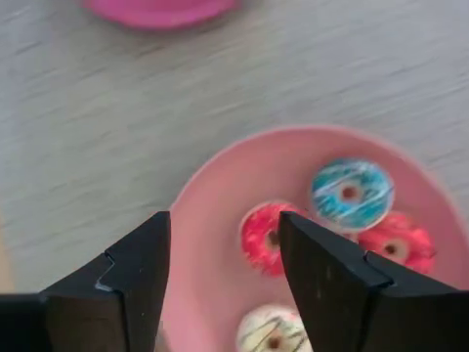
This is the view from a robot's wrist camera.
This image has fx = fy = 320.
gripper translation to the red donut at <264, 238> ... right: 31mm, down: 56mm and forward: 86mm
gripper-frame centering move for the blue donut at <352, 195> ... right: 85mm and down: 25mm
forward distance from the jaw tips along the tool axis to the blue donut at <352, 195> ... 87mm
